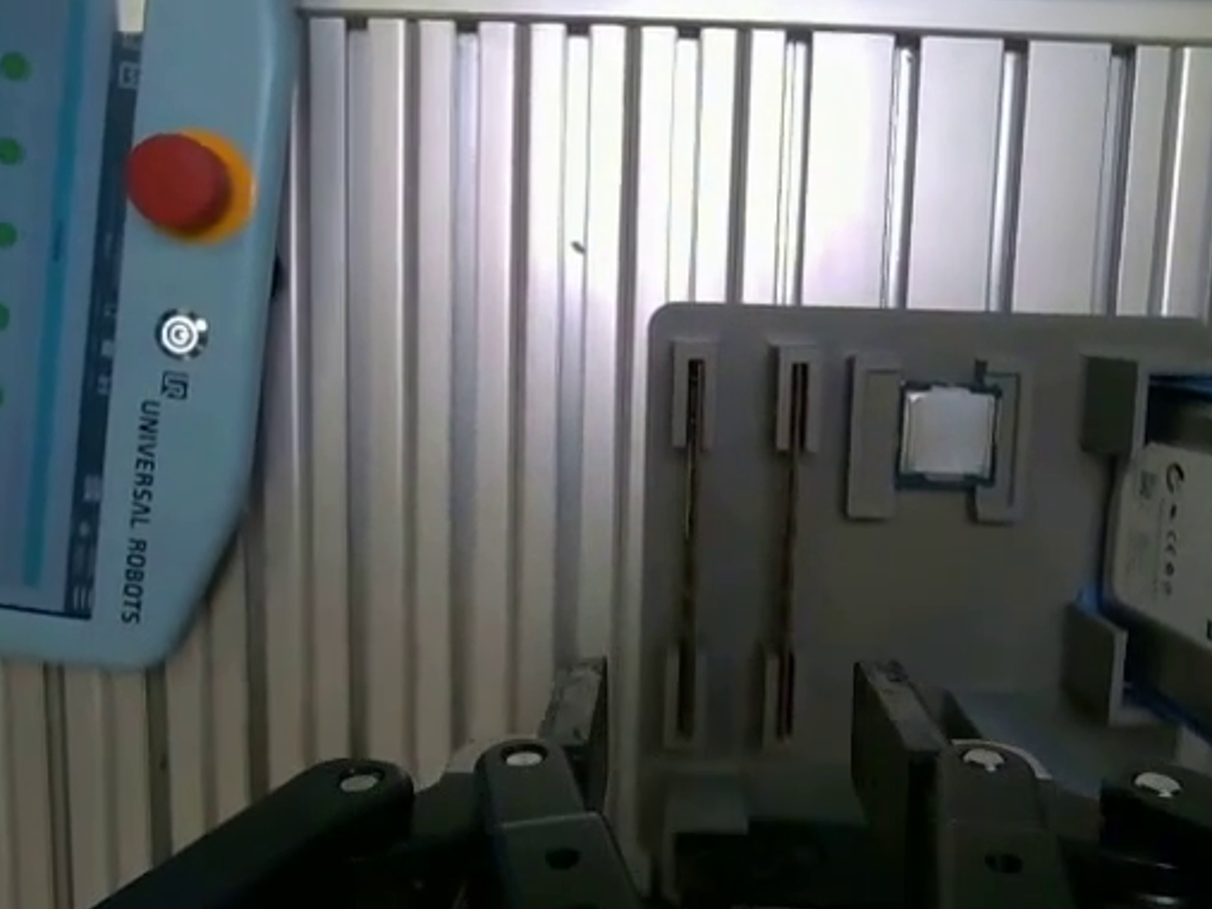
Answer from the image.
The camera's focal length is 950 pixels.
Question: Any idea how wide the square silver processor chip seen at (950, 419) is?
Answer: Probably around 3.3 cm.

